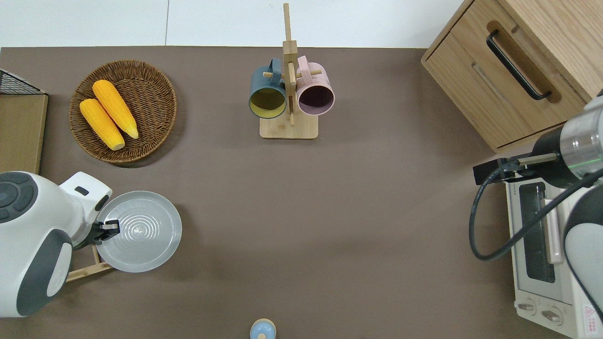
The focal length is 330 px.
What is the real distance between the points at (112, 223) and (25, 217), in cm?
26.8
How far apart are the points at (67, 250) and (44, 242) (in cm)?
4.0
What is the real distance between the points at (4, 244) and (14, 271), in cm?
3.5
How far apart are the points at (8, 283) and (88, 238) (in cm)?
19.1
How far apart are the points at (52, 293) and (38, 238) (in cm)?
7.8
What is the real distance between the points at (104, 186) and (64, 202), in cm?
10.9
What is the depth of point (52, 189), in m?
0.42
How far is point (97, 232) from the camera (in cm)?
60.6
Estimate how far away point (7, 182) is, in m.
0.39
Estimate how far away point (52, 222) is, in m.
0.43
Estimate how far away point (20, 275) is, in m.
0.39
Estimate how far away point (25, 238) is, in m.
0.39
